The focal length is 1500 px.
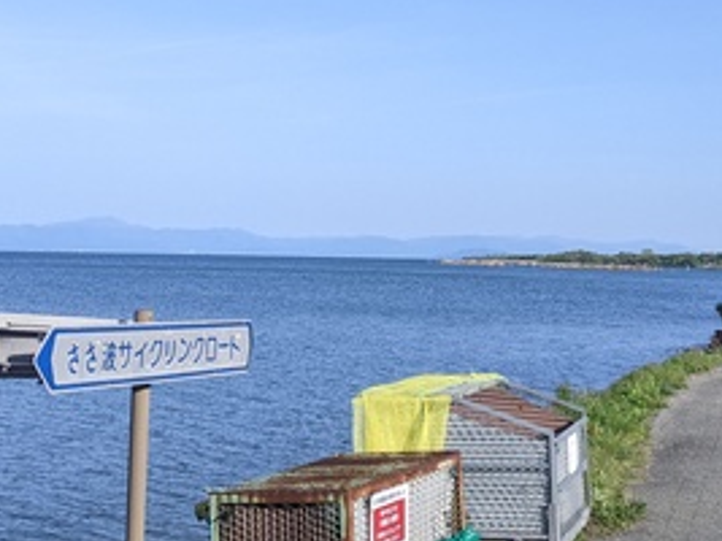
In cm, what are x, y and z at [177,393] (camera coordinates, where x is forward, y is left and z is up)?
(2549, 306, -206)

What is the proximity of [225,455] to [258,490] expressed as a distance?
39.1 feet

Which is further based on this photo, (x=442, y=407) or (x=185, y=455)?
(x=185, y=455)

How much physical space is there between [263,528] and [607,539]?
3594 millimetres

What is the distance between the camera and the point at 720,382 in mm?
21615

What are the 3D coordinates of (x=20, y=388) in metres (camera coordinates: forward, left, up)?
(28.22, 6.25, -2.16)

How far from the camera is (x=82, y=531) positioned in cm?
1576

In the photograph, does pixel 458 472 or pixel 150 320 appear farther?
pixel 458 472

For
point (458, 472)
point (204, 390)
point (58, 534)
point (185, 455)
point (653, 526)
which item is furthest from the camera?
point (204, 390)

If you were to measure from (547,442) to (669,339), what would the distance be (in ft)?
141

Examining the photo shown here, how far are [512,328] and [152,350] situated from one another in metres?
53.2

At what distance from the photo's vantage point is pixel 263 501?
7.74 metres

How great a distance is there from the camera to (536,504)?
947cm

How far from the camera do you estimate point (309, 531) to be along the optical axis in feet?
25.1

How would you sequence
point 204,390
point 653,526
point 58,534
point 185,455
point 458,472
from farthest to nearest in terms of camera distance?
point 204,390, point 185,455, point 58,534, point 653,526, point 458,472

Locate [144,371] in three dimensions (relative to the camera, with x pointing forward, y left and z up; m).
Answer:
(5.28, 0.75, -0.35)

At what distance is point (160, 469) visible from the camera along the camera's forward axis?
60.5ft

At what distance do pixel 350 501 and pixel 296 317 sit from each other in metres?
55.5

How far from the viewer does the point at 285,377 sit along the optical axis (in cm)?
3186

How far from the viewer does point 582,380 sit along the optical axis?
33269mm

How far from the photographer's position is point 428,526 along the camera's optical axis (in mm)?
8639

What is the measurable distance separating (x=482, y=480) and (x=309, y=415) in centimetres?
1502

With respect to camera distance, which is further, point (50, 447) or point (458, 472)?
point (50, 447)
